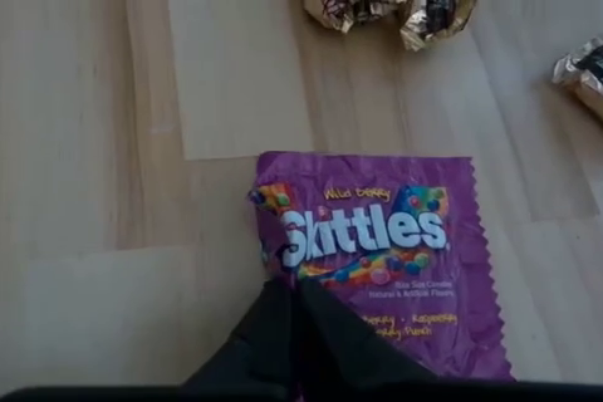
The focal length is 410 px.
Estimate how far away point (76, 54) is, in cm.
12.8
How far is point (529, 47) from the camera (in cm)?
15.6
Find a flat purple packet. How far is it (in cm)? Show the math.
Position in the image: (377, 251)
Edge pixels: (264, 260), (489, 268)
Apparent span = √((489 - 264)² + (268 - 260)²) = 225 px
True span ≈ 6.7 cm
Depth = focal length × true span / apparent span = 410 × 6.7 / 225 = 12.2 cm
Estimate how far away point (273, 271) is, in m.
0.11
